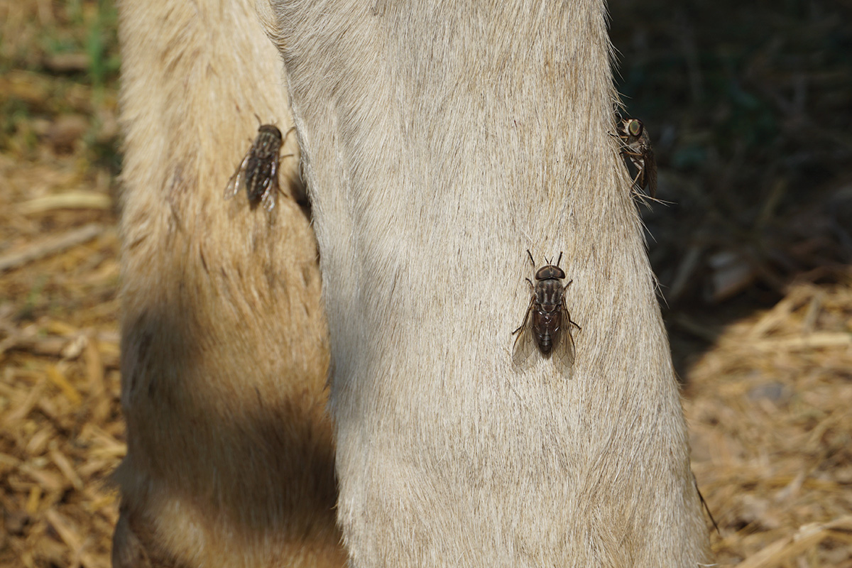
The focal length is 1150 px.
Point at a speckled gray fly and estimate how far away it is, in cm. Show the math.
Location: (546, 317)
Edge pixels: (544, 354), (559, 253)
Span in pixels = sqrt((559 - 544)**2 + (354 - 253)**2) = 102 px
Real span ~ 1.9 cm
Distance from the camera = focal length * real span / span in pixels = 1150 * 1.9 / 102 = 21.4 cm
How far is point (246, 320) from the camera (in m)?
0.256
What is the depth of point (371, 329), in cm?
22.4
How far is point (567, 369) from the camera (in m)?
0.217
